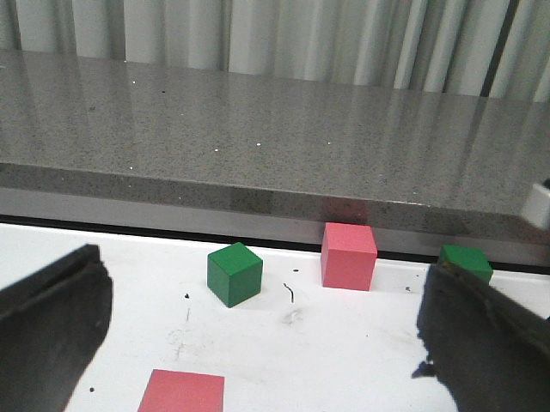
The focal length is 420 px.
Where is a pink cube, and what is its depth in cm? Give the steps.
Location: (348, 251)
Edge pixels: (346, 288), (351, 225)
Size in pixels = √((351 - 346)² + (288 - 225)²) = 63 px
Physical size ≈ 7.9 cm
Depth = focal length × physical size / size in pixels = 420 × 7.9 / 63 = 52.7 cm
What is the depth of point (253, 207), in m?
0.572
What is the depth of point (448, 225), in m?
0.566
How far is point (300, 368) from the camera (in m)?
0.424
